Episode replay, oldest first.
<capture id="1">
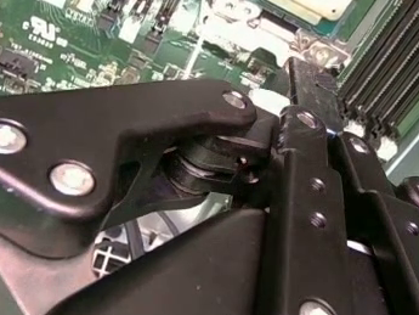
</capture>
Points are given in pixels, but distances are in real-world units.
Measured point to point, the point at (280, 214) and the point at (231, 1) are 144 millimeters apart.
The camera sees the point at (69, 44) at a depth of 229 millimeters.
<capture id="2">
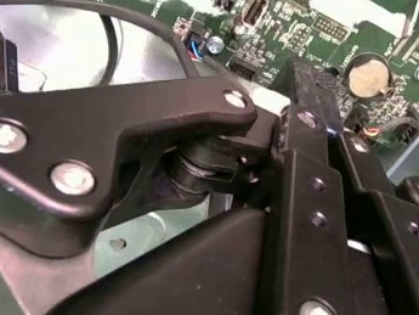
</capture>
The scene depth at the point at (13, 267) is 70 millimeters.
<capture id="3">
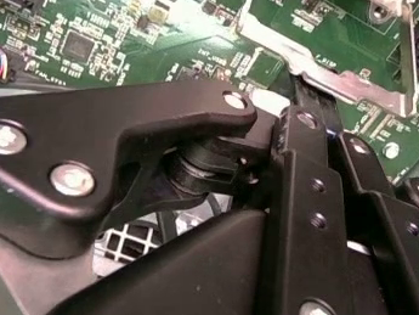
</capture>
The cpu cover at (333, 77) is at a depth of 168 millimeters.
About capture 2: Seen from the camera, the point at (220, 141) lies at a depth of 114 millimeters.
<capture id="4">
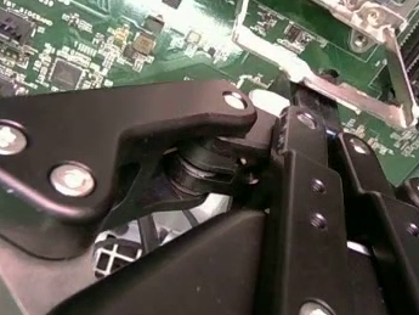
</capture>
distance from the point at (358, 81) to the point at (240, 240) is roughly 140 millimeters
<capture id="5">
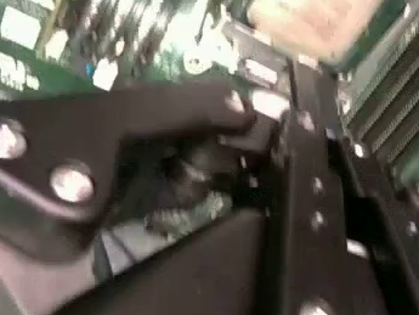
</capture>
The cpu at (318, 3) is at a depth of 171 millimeters.
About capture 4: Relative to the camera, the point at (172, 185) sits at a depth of 112 millimeters.
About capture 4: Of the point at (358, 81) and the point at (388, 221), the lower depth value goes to the point at (388, 221).
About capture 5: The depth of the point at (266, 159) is 114 millimeters.
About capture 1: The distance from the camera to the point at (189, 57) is 228 millimeters.
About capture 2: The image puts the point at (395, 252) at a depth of 86 millimeters.
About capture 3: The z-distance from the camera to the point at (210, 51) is 199 millimeters.
